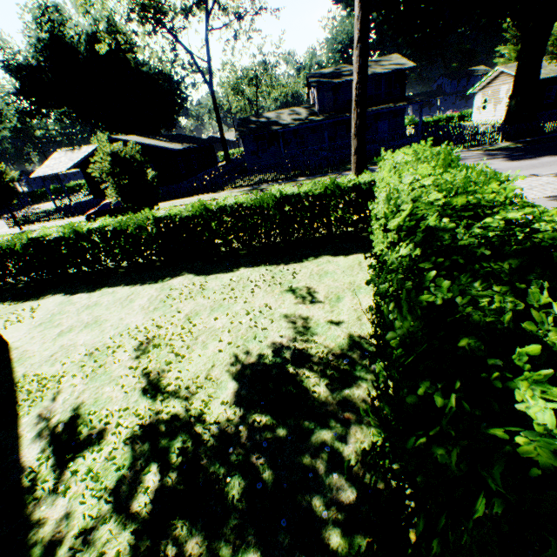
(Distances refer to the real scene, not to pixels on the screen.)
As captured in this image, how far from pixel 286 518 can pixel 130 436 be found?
294 centimetres

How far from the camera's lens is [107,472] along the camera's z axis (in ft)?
13.9

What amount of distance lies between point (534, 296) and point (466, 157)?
2515 cm

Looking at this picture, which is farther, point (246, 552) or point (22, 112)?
point (22, 112)

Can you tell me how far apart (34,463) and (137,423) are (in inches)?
66.7

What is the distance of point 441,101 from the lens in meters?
79.3

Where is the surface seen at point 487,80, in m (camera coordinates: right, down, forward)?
(28.02, -26.50, 37.28)

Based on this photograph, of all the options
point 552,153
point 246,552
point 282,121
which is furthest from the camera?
point 282,121

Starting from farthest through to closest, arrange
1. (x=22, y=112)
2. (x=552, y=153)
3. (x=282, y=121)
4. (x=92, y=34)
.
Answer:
(x=22, y=112) → (x=92, y=34) → (x=282, y=121) → (x=552, y=153)

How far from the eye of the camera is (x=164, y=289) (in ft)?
32.3

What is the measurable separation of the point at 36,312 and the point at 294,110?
3805cm

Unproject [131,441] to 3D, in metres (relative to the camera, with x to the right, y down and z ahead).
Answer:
(-2.45, 2.73, 4.65)

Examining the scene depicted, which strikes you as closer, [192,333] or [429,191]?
[429,191]

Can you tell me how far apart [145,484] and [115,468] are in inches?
26.7

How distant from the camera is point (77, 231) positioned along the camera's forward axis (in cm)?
1125

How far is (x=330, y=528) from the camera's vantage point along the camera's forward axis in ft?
10.7

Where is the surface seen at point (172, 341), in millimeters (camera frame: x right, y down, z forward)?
(-2668, 1592, 7027)

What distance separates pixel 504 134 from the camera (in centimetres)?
2475

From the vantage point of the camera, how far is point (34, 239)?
11570 millimetres

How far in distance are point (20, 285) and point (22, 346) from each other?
694 cm

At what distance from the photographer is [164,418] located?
16.5 ft

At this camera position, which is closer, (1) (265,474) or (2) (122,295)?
(1) (265,474)

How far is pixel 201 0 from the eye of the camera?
31.2m
